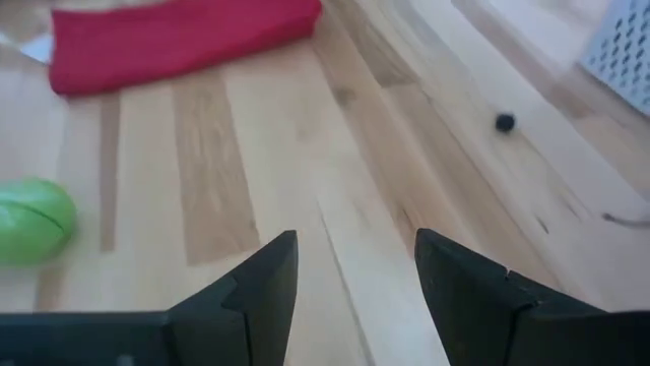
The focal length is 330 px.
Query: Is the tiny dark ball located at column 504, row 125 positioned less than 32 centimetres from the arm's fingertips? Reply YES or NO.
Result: YES
